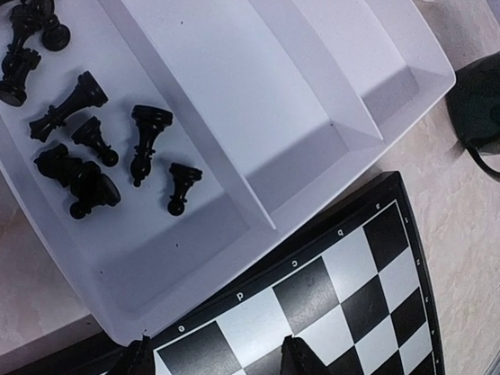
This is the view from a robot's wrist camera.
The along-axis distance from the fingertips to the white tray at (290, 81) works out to 12.2 centimeters.
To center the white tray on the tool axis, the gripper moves 4.5 centimeters to the right and 7.1 centimeters up.
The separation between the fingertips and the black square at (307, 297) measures 7.6 centimeters.
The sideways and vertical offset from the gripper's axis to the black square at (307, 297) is 4.8 centimeters to the right and 2.7 centimeters down.
